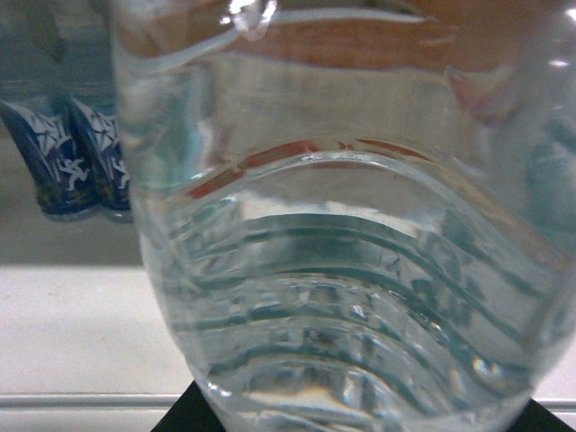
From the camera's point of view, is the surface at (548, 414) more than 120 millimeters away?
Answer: no
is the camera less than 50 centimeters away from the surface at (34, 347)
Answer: yes
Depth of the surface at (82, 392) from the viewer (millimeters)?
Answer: The depth is 267 millimeters.
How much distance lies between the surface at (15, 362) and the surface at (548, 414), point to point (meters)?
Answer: Looks like 0.351 meters.
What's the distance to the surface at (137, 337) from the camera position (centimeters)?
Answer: Close to 30.5 centimeters.
